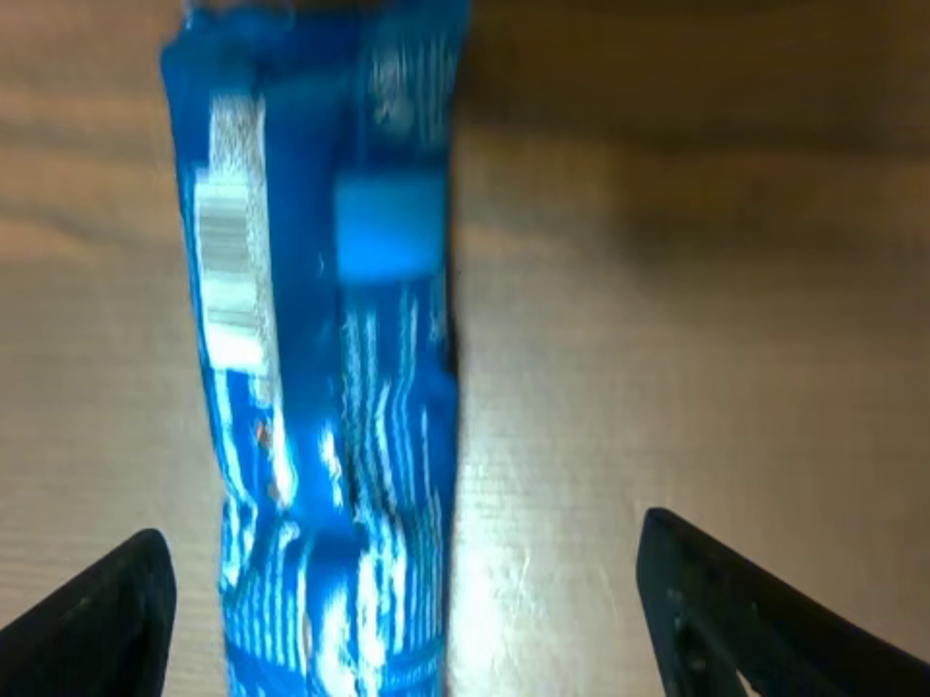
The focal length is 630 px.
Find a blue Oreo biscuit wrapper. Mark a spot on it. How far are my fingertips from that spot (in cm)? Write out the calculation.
Where the fingertips would meet: at (388, 576), depth ~ 9.5 cm
Blue Oreo biscuit wrapper: at (307, 90), depth ~ 10.4 cm
Ahead = object depth - fingertip depth = 10.4 - 9.5 = 0.9 cm
Right of the fingertips ~ -1.4 cm
Down from the fingertips ~ -7.7 cm
Straight-line distance = sqrt(ahead**2 + right**2 + down**2) = sqrt(0.9**2 + (-1.4)**2 + (-7.7)**2) = 7.9 cm
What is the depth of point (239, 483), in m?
0.13
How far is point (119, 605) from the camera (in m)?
0.08
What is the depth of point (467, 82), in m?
0.13
